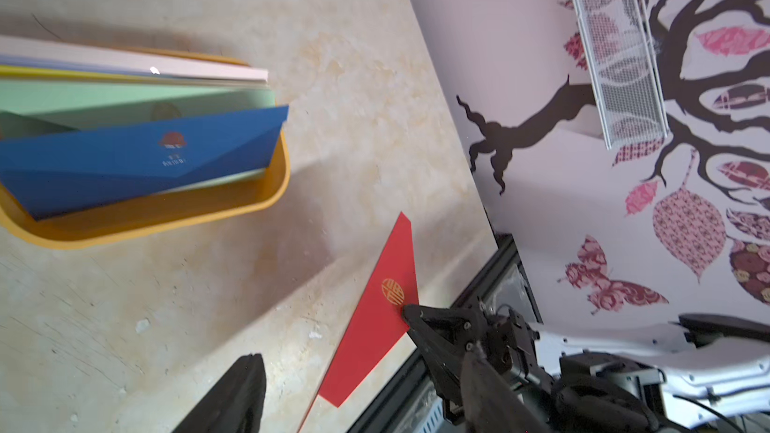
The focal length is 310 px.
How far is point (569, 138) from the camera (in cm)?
65.3
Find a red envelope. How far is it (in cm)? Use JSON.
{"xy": [370, 330], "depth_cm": 26.1}
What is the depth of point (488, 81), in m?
0.724
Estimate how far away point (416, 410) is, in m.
0.519
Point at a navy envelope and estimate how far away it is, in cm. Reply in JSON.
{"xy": [121, 164], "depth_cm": 25.4}
